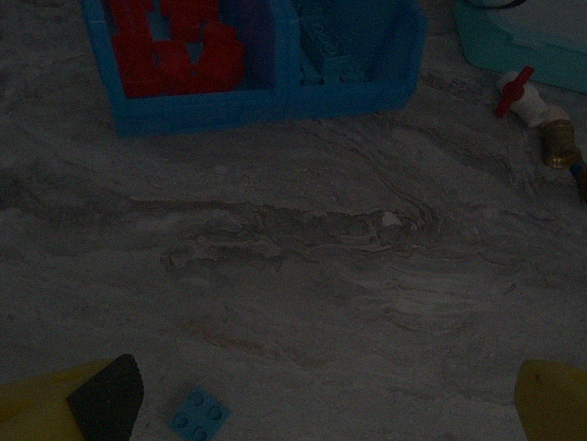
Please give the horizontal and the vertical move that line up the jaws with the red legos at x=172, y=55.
14.9 centimeters left; 7.0 centimeters up
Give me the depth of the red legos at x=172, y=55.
about 37.7 centimeters
